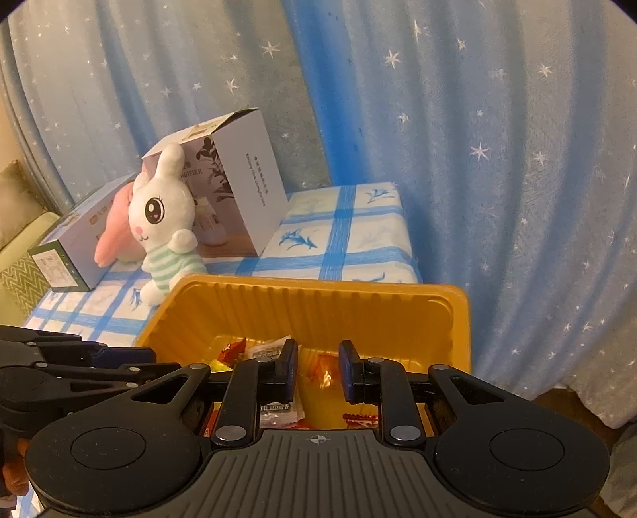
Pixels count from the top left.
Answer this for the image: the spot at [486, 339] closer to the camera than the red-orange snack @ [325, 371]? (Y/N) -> N
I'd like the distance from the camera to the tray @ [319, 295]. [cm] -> Roughly 24 cm.
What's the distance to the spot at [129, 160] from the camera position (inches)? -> It's 27 in away.
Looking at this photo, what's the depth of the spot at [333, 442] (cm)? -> It's roughly 5 cm from the lens.
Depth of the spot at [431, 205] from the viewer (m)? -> Roughly 0.48 m from the viewpoint.
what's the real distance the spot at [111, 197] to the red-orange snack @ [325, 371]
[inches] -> Straight line: 23 in.
